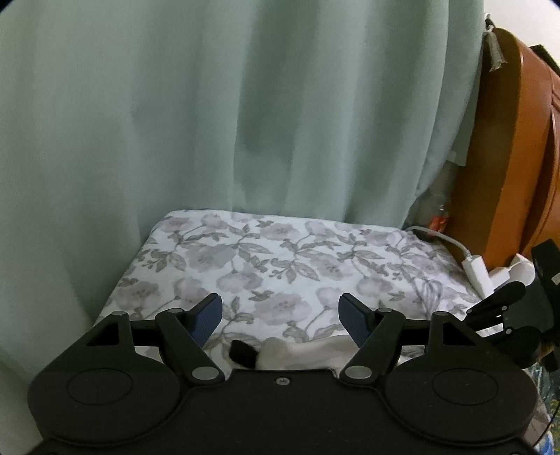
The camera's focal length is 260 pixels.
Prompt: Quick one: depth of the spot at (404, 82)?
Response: 39.7 centimeters

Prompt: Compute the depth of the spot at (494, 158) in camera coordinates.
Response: 38.8 centimeters

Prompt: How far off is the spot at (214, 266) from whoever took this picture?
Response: 40.2 centimeters

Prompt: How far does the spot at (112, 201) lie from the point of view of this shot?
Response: 34.5 centimeters

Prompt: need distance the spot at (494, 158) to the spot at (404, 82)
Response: 24.0 centimeters

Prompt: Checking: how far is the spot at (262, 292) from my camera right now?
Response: 36.9 centimeters

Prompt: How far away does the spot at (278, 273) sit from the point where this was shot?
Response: 40.7 centimeters

